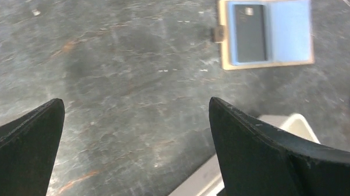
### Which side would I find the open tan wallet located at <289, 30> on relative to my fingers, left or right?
right

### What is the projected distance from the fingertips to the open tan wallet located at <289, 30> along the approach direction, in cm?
21.1

